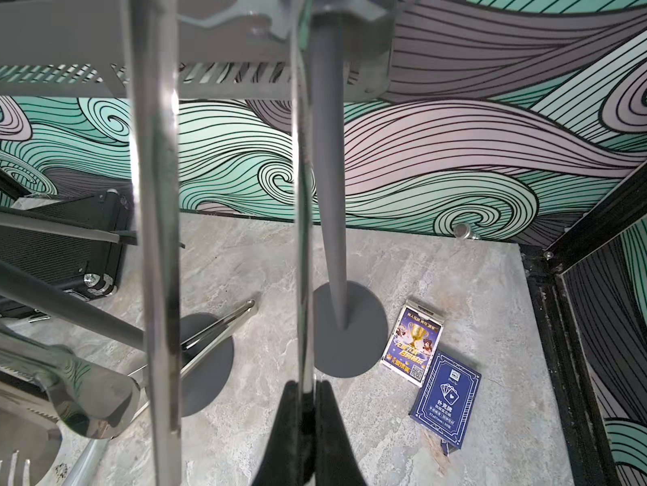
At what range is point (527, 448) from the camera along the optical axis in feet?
1.17

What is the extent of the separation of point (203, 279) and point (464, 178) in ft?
1.51

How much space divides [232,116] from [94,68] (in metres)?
0.23

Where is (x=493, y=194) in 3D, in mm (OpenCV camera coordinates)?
(257, -69, 435)

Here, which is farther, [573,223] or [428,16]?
[573,223]

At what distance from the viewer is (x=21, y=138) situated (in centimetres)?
51.0

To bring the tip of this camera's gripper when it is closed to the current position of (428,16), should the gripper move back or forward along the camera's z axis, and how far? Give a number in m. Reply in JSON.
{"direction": "forward", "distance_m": 0.175}

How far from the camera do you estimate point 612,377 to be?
0.40 metres

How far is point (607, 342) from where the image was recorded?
16.05 inches

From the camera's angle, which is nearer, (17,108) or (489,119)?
(489,119)

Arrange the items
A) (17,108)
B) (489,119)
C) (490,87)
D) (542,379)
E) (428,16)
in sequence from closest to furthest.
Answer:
(428,16) < (490,87) < (489,119) < (542,379) < (17,108)

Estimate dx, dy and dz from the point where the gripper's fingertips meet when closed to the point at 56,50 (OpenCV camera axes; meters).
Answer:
(-0.178, -0.173, 0.079)

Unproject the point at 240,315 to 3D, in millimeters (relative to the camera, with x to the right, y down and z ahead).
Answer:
(-138, 112, 444)

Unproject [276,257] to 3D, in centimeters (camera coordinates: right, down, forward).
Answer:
(-8.9, 2.6, 50.7)

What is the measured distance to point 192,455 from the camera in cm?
35.3

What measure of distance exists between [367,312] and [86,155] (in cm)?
61.6

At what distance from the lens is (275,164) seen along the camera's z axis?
0.46 metres

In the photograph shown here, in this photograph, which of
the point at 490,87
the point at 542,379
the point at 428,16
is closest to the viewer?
the point at 428,16

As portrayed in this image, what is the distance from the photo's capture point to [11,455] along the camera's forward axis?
0.17 meters

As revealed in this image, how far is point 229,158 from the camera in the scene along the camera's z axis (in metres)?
0.47

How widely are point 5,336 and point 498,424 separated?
502 mm

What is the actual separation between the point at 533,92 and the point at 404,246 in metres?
0.26

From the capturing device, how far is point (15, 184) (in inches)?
25.02

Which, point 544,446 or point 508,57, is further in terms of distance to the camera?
point 544,446

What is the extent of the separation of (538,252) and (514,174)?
0.585 feet

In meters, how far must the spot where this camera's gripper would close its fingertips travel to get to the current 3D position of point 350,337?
0.35

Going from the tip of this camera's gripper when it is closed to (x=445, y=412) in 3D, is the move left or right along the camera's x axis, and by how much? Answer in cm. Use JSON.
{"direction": "right", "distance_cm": 16.0}
